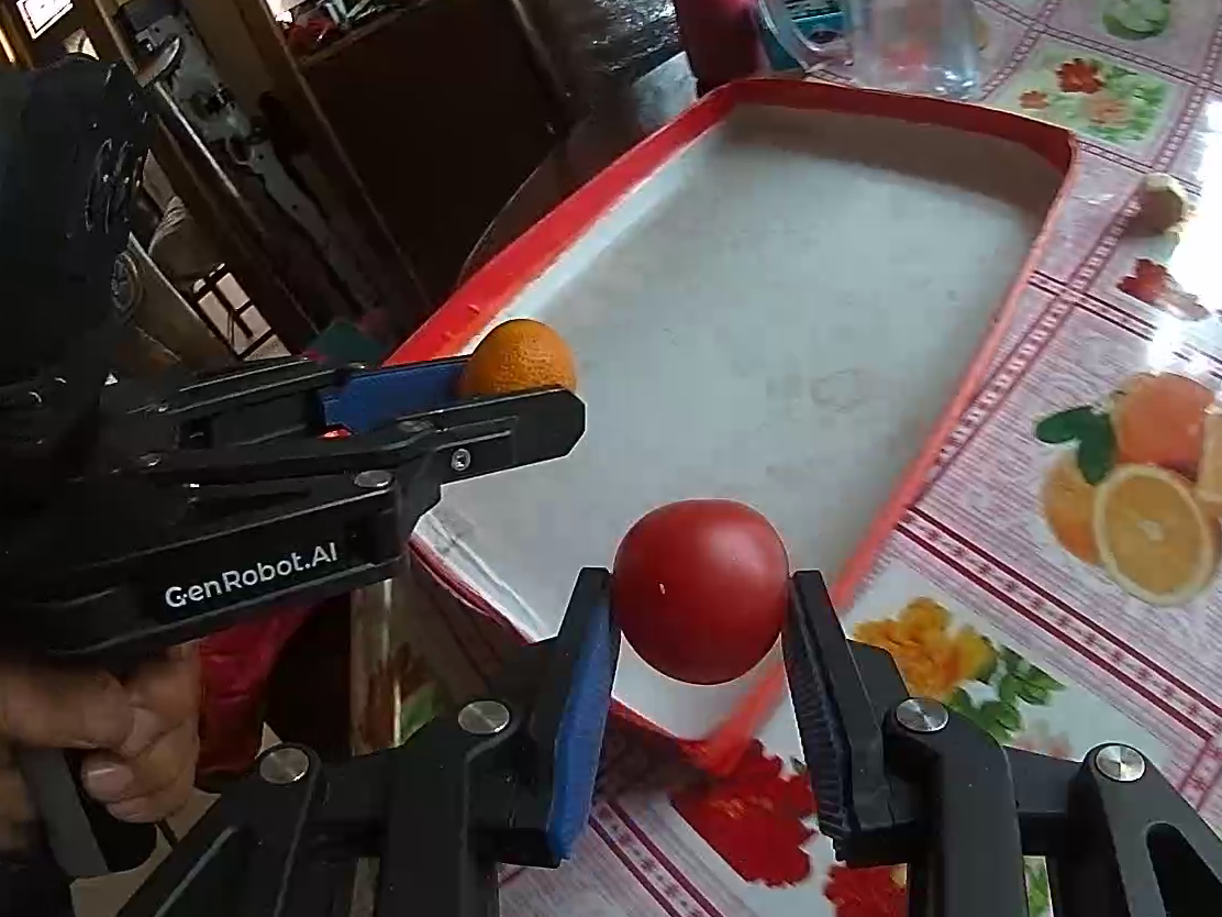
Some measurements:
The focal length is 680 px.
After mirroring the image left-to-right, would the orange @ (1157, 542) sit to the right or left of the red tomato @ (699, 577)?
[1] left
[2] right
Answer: [1]
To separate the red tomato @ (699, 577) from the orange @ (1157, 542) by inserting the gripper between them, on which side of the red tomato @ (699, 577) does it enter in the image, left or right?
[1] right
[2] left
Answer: [1]
